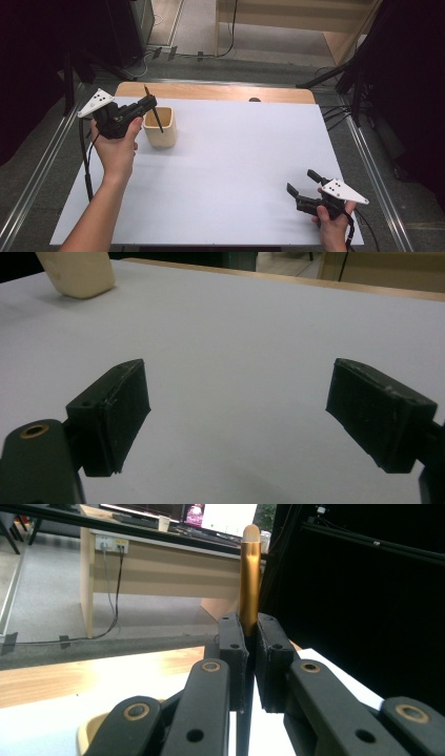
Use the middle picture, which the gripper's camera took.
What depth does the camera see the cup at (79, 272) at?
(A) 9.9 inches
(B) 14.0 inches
B

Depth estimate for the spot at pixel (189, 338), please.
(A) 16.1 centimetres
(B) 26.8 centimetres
B

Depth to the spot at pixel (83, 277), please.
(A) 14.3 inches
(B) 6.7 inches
A

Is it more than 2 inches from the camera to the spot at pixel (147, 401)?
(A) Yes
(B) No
A

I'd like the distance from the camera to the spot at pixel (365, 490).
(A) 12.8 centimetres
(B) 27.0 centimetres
A

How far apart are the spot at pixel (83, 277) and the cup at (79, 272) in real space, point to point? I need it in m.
0.009 metres

